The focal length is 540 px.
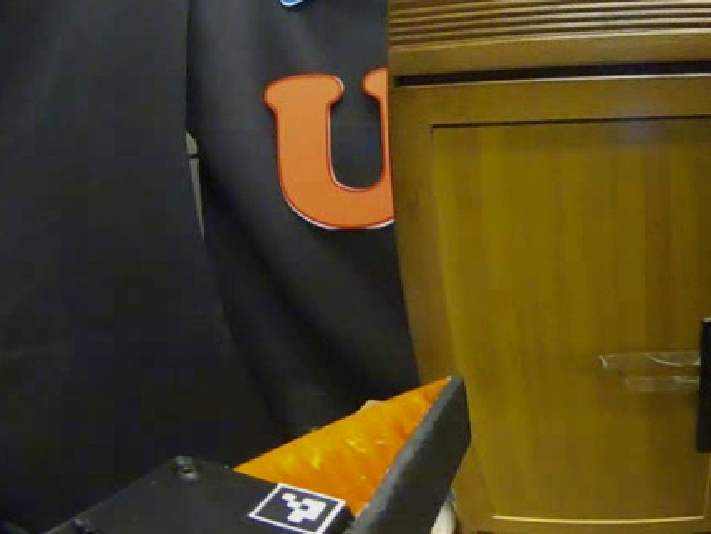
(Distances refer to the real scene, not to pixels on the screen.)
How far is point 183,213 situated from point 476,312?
667mm

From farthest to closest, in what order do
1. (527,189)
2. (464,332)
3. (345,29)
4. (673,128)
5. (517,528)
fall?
(345,29) > (517,528) > (464,332) > (527,189) > (673,128)

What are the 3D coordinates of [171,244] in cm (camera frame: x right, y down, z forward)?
(-32.9, -2.3, 89.7)

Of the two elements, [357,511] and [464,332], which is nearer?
[357,511]

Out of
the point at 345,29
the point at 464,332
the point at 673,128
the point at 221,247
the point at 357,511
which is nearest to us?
the point at 357,511

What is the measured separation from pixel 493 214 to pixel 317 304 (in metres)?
0.68

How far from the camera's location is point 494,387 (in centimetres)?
41.3

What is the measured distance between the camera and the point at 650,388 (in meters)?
0.36

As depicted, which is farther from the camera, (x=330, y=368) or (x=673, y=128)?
(x=330, y=368)

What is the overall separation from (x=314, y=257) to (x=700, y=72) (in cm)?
76.9

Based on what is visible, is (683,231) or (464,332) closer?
(683,231)

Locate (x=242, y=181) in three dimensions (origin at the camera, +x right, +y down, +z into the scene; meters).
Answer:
(-0.211, -0.157, 0.949)

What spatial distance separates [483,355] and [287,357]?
733mm

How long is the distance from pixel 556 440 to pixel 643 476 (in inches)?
3.71

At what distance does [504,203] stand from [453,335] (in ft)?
0.41

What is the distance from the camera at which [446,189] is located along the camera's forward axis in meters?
0.36

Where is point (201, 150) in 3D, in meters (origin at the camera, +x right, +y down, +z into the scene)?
(-0.302, -0.215, 0.952)

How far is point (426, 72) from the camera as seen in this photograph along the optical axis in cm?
33.8

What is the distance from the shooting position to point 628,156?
306 millimetres

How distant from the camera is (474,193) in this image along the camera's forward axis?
357 millimetres

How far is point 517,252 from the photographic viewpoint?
36.2 cm

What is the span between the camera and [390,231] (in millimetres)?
898

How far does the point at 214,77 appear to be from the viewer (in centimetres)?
90.0
